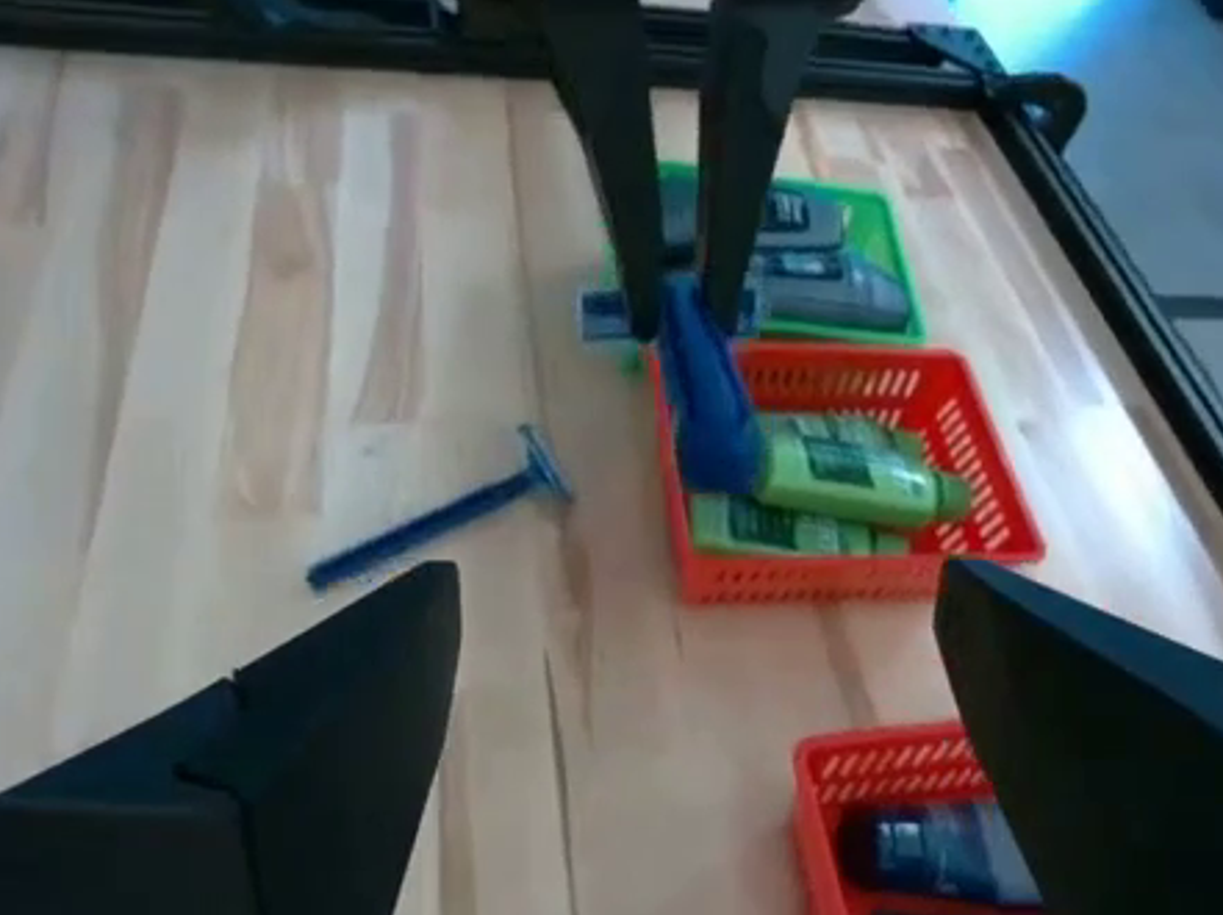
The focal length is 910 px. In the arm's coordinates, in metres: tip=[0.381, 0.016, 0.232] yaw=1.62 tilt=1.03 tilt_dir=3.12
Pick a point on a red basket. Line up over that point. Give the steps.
Red basket: pixel (905, 389)
Spot straight below the gripper: below the picture
Error right in the picture ≈ 0.144 m
Error up in the picture ≈ 0.241 m
Picture right, in the arm's axes = (cos(yaw), sin(yaw)) = (cos(1.62), sin(1.62)) = (-0.049, 0.999)
Picture up, in the arm's axes = (-sin(yaw), cos(yaw)) = (-0.999, -0.049)
Move = error right · picture right + error up · picture up = 0.144 · (-0.049, 0.999) + 0.241 · (-0.999, -0.049) = (-0.248, 0.132) m
Target = tip + move = (0.381, 0.016) + (-0.248, 0.132) = (0.133, 0.148) m
Distance to move = √((-0.248)² + 0.132²) = 0.281 m
Already lined up (within 0.02 m)? 0.281 ≥ 0.02, so no
